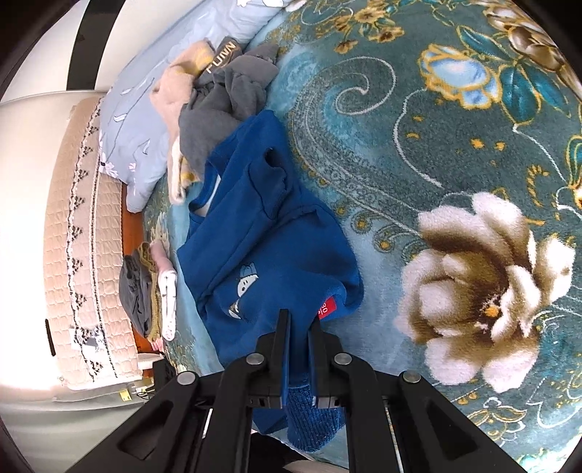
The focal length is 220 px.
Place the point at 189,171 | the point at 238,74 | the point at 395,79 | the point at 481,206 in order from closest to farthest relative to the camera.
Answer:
1. the point at 481,206
2. the point at 395,79
3. the point at 238,74
4. the point at 189,171

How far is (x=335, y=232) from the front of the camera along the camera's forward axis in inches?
8.30

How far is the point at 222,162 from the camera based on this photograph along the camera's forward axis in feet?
1.016

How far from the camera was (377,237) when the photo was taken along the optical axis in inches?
7.42

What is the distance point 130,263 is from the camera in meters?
0.564

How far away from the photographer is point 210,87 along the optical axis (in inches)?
13.40

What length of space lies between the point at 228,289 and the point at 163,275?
36.7 centimetres

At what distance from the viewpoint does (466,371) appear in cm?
12.8

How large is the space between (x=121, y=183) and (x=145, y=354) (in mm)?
897

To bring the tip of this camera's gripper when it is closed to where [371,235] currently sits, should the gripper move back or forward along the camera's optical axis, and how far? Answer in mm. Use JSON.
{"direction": "forward", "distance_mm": 63}

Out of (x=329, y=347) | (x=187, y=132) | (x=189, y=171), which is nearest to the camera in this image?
(x=329, y=347)

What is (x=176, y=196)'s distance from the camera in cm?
45.3

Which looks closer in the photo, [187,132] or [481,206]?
[481,206]

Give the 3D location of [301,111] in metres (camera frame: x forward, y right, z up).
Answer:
(0.238, 0.008, 0.181)

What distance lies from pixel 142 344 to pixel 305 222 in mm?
1083

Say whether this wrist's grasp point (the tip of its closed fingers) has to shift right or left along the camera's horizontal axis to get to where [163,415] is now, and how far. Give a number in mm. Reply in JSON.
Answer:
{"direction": "left", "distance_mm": 46}

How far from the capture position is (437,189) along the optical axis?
0.477 ft

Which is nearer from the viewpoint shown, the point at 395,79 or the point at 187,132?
the point at 395,79

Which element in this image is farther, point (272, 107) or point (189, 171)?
point (189, 171)

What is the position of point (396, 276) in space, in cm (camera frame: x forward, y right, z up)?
(17.7, 8.7, -1.7)

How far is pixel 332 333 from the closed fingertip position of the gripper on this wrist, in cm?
11.7

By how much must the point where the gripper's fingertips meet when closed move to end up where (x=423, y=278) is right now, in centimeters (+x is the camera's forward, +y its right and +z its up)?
(3.1, 10.3, 1.8)

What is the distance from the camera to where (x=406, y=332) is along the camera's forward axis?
171mm

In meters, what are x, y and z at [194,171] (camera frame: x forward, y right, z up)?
(0.371, -0.192, 0.161)

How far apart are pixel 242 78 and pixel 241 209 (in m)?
0.205

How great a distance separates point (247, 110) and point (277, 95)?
4.9 cm

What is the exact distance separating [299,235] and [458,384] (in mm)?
221
